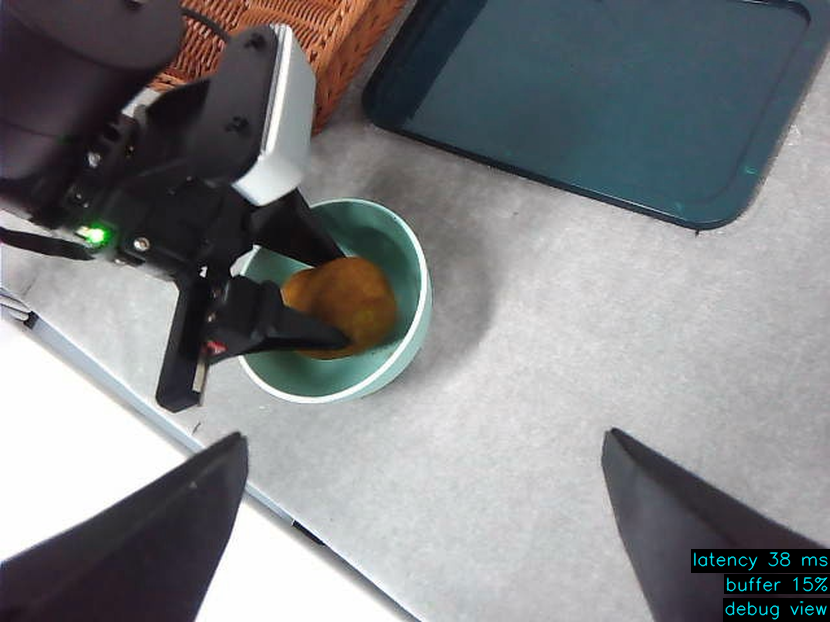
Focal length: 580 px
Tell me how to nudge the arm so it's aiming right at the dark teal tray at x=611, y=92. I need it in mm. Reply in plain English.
115 mm to the right and 66 mm up.
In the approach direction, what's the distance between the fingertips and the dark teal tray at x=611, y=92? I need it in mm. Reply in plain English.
About 285 mm along the axis.
